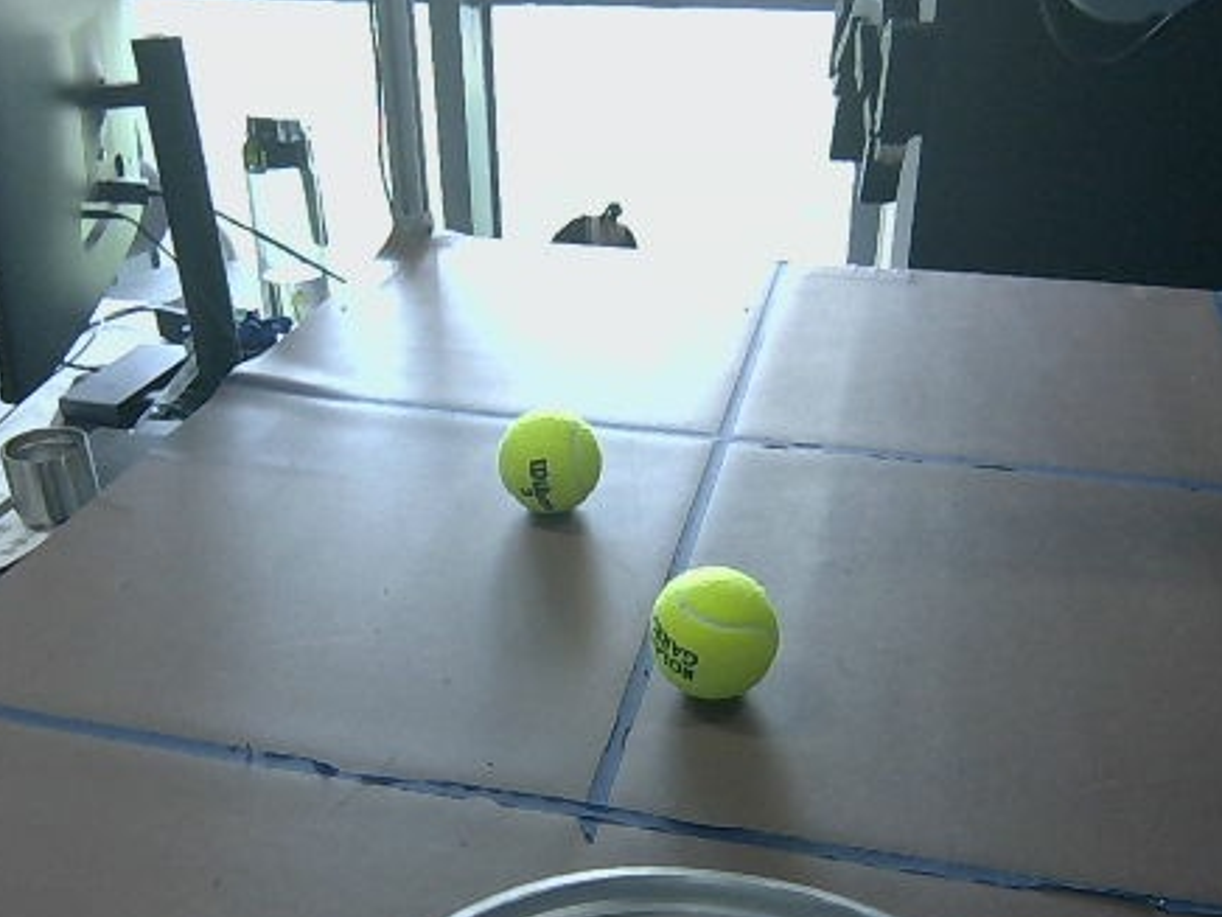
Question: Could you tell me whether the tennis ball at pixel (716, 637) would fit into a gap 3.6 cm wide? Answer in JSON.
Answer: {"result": false}

